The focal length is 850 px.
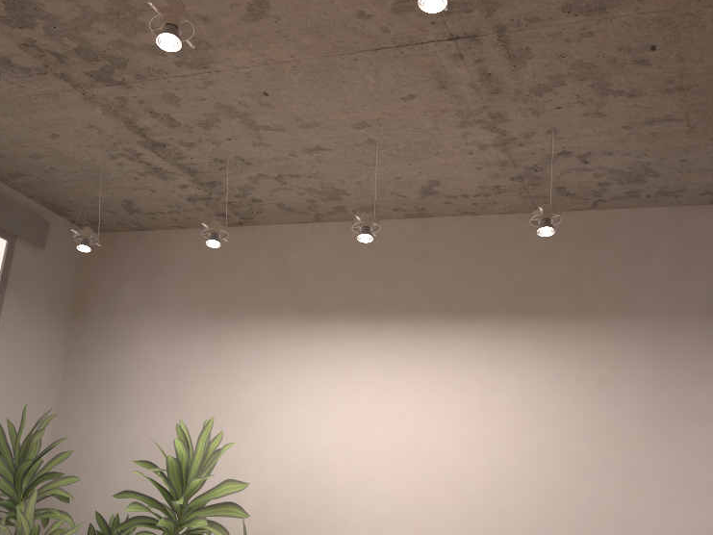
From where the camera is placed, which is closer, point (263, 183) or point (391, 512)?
point (391, 512)

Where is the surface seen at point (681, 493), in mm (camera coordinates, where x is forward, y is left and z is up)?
(3808, -1495, -1031)

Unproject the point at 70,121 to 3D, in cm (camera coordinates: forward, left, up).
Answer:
(427, 139, 70)

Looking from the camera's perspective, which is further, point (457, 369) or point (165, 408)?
point (165, 408)

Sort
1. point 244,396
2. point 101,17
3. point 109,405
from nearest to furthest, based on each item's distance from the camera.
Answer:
point 101,17 < point 244,396 < point 109,405

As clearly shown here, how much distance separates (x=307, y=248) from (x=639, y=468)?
88.7 inches

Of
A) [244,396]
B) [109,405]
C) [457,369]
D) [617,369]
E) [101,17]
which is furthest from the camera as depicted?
[109,405]

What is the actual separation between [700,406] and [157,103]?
113 inches

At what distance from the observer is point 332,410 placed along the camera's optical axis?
4.65 m

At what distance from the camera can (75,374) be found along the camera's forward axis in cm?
545

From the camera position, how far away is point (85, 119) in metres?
4.23

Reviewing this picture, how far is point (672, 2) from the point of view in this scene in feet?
9.52

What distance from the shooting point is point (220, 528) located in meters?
4.12

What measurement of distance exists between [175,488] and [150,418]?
1192mm

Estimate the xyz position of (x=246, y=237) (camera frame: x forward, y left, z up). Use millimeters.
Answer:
(5278, 673, 181)

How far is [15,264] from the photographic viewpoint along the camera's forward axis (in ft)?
17.1

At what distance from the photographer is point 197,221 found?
5.34m

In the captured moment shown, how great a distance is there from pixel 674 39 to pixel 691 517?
207 cm

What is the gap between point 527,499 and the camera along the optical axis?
4063mm

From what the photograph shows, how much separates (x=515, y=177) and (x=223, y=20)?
1.63 meters

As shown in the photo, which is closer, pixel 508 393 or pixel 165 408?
pixel 508 393

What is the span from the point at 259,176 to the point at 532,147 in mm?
1469

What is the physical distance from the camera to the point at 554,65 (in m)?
3.32
